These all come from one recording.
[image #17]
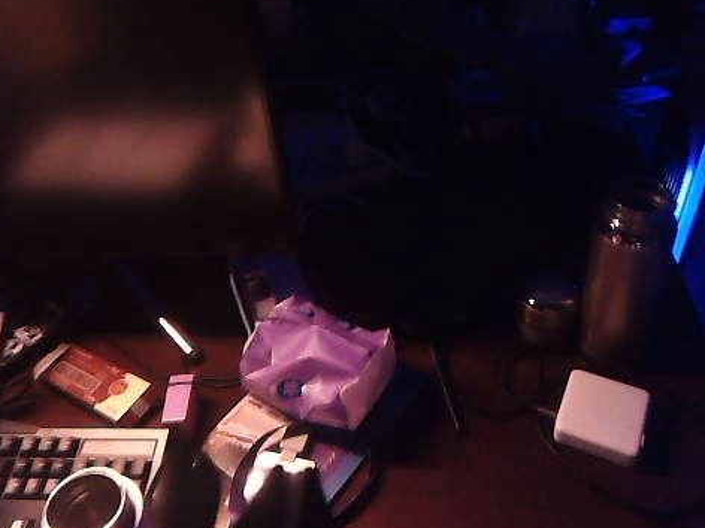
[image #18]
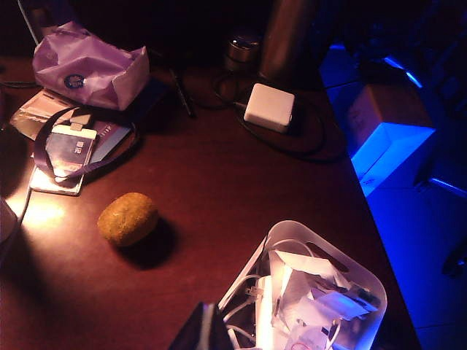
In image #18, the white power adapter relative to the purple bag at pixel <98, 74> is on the right.
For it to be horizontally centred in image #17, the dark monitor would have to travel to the right.
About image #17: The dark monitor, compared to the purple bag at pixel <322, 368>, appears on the left side in the image.
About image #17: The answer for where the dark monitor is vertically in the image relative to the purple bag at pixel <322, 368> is up.
